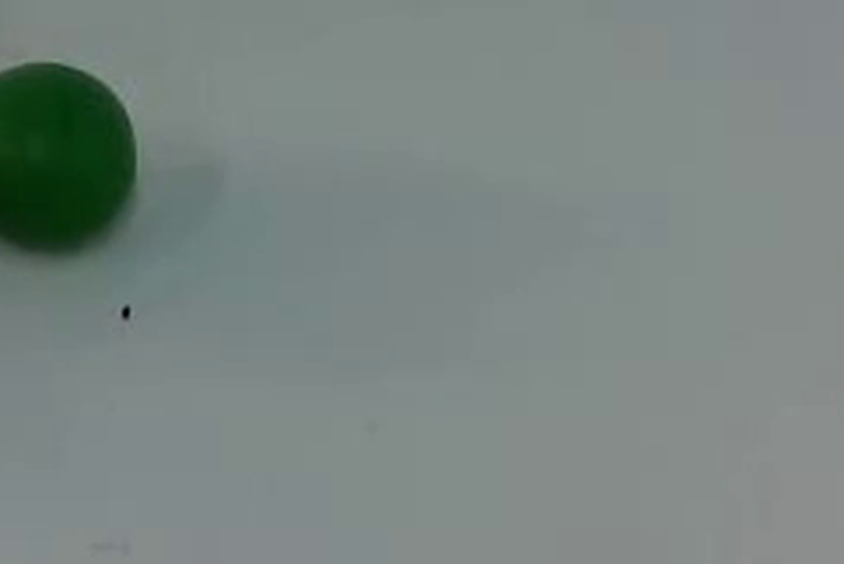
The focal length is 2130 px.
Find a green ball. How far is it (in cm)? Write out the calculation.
Location: (43, 138)
Edge pixels: (42, 64), (42, 246)
Span in the image = 246 - 64 = 182 px
Physical span ≈ 4.3 cm
Distance = focal length * physical span / span in the image = 2130 * 4.3 / 182 = 50.3 cm
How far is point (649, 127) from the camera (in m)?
0.529
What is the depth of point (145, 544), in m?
0.457
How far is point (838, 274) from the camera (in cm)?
49.7
